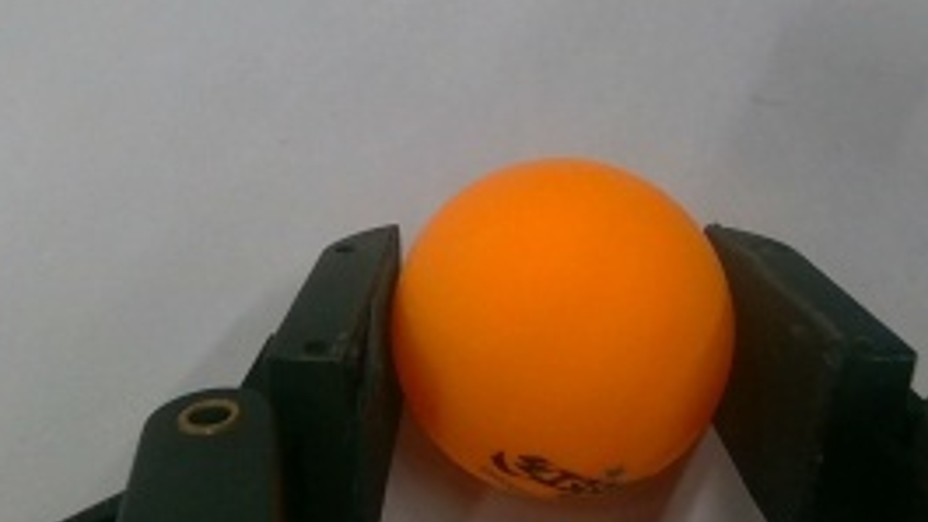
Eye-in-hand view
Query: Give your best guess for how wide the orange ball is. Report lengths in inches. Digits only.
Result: 1.3
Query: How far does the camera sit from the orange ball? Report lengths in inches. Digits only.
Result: 2.6
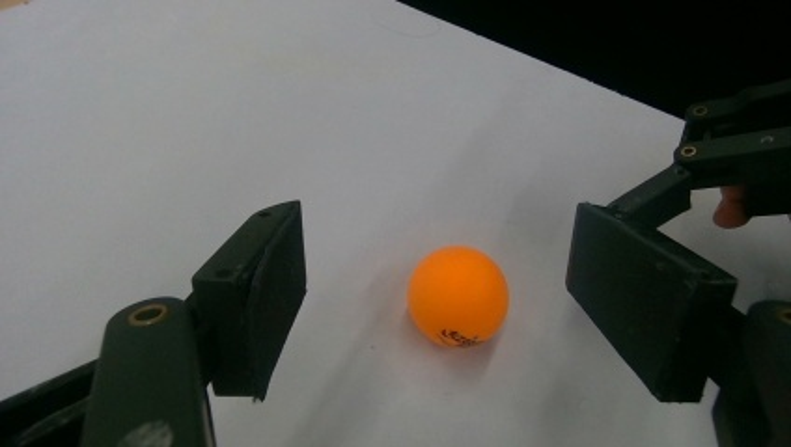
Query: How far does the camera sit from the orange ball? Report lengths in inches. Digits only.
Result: 5.7
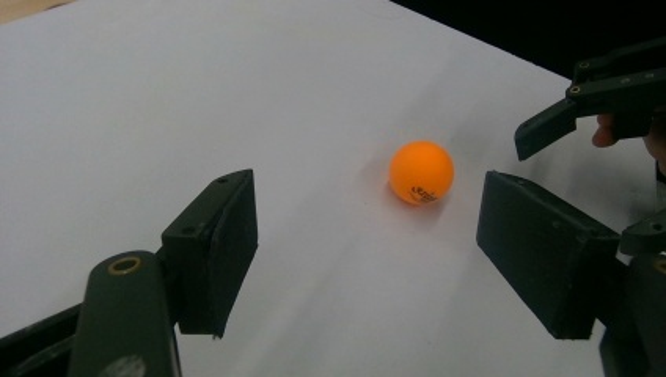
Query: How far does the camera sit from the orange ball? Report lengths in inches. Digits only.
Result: 7.8
